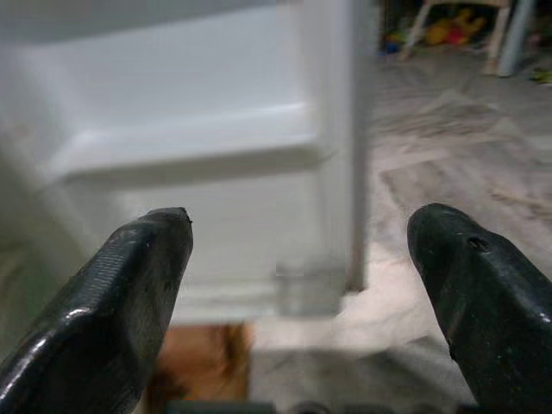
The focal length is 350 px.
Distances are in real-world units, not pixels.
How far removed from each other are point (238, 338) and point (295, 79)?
2.232 feet

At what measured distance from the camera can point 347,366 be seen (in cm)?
82.3

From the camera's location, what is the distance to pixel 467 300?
0.076 m

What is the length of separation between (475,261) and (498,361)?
0.019 m

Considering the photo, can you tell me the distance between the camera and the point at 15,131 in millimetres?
377

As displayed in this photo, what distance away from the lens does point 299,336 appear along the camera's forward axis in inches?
34.41

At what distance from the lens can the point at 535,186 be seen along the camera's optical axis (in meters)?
1.121

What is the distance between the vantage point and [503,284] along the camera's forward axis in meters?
0.066

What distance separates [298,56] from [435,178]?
99.1 cm

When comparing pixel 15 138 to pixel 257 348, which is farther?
pixel 257 348

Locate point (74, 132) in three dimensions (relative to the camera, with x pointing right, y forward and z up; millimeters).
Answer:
(-254, 435, 91)

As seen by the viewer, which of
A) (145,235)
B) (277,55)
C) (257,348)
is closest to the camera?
(145,235)

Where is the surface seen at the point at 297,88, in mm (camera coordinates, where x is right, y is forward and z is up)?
(20, 382, 127)

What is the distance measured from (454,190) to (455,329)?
119.6 cm

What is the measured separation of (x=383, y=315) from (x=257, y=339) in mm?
321

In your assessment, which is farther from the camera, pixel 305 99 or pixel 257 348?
pixel 257 348

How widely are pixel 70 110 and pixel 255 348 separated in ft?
2.201

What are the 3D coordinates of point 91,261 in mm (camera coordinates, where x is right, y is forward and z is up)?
(-37, 68, -11)

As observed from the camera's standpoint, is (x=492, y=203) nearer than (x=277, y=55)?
No

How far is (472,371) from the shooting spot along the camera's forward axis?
3.04 inches

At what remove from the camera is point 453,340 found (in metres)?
0.086

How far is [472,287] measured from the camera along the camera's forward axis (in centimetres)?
7.3

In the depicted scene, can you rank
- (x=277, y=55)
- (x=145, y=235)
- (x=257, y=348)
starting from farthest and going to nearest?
1. (x=257, y=348)
2. (x=277, y=55)
3. (x=145, y=235)
